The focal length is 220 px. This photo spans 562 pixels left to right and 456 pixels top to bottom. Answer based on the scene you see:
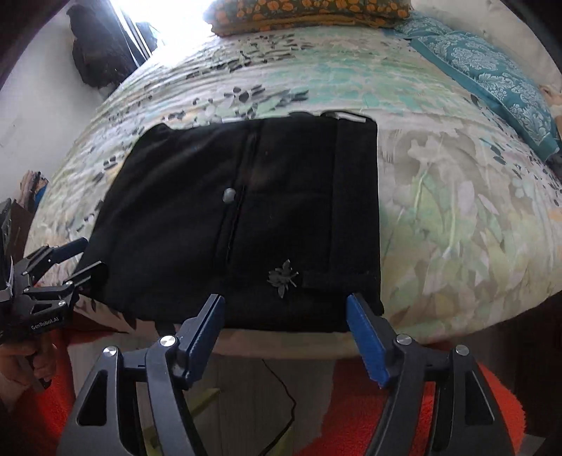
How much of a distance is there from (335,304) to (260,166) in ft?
0.38

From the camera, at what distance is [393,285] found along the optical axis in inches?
6.43

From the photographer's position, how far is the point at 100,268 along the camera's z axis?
156mm

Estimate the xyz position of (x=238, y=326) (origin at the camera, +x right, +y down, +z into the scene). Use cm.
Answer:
(-3.0, 5.6, 13.3)

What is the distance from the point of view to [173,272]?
14.8 cm

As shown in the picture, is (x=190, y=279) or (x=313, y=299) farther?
(x=190, y=279)

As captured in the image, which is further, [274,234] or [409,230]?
[409,230]

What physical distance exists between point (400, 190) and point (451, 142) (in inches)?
5.86

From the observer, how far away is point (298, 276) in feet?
0.42

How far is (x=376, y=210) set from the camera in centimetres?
13.8

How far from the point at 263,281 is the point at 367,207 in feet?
0.28

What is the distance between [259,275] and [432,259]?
15.4 cm

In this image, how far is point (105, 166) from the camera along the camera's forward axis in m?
0.32

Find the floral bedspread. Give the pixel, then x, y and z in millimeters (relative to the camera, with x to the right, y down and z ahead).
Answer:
(456, 210), at (186, -33, 177)

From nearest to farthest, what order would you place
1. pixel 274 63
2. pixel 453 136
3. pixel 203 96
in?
pixel 453 136
pixel 203 96
pixel 274 63

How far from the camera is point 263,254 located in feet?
0.45

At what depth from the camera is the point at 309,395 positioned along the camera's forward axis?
50.3 cm

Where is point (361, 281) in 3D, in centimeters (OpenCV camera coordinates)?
(4.6, 2.4, 12.1)
